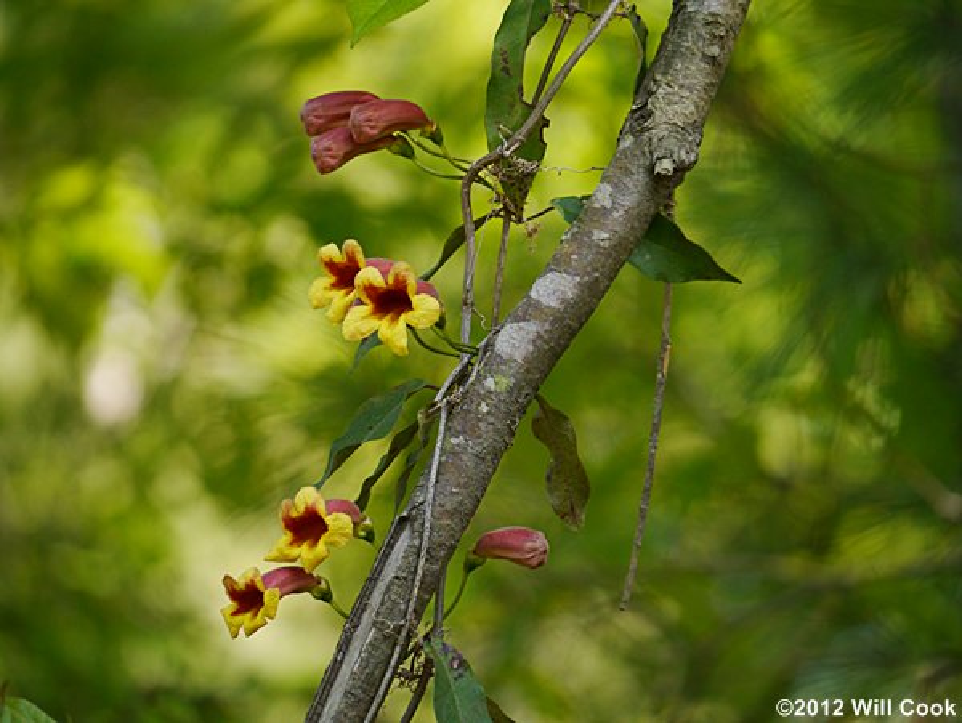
- How much distance separates the camera from the thin twig at pixel column 651, row 441 (centimeters)? Number only.
= 82.2
- Is distance camera to the spot at pixel column 584, row 297 smaller than 51 centimeters?
= No.
- How far is the pair of green leaves at pixel column 659, row 249 from where the picture was taken (centimeters)? Number only.
= 79.8
- What distance separates the yellow and red flower at pixel column 390, row 306 from the thin twig at pixel column 651, row 441 (centimeters)? Number only.
= 12.6
